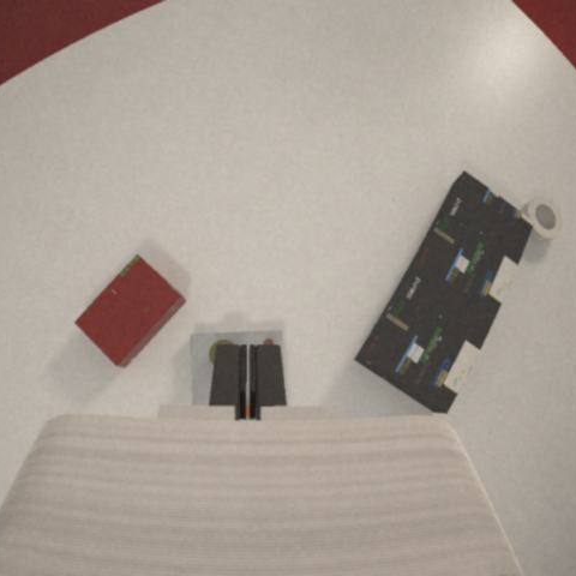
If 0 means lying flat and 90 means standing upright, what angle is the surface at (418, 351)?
0°
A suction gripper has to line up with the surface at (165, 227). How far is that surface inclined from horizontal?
0°
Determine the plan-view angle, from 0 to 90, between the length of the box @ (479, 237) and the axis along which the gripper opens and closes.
56°
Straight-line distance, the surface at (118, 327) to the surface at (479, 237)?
37 centimeters
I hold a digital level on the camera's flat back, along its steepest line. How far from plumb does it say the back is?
76°
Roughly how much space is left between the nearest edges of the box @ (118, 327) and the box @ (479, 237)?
17 centimeters
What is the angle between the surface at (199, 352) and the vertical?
90°
